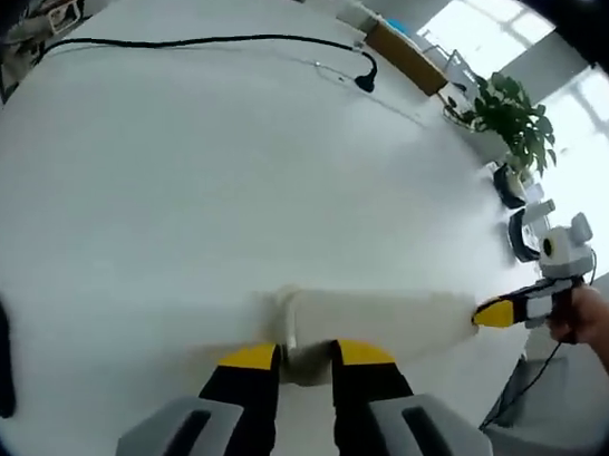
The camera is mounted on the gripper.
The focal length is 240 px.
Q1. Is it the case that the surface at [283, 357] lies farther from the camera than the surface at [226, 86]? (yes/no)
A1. No

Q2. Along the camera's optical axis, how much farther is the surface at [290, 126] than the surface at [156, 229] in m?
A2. 0.092

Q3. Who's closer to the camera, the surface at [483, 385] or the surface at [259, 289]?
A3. surface at [259, 289]

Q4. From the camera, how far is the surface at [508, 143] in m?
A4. 0.556

